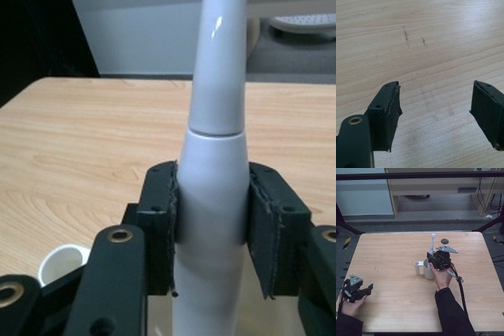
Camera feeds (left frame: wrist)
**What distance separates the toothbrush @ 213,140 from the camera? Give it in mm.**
The toothbrush @ 213,140 sits about 84 mm away.

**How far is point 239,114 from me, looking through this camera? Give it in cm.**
Roughly 8.4 cm.

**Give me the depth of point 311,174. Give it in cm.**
Roughly 26.0 cm from the viewpoint.

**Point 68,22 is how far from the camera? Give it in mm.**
It's about 1423 mm away.

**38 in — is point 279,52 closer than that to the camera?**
No.

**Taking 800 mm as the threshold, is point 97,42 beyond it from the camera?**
Yes.

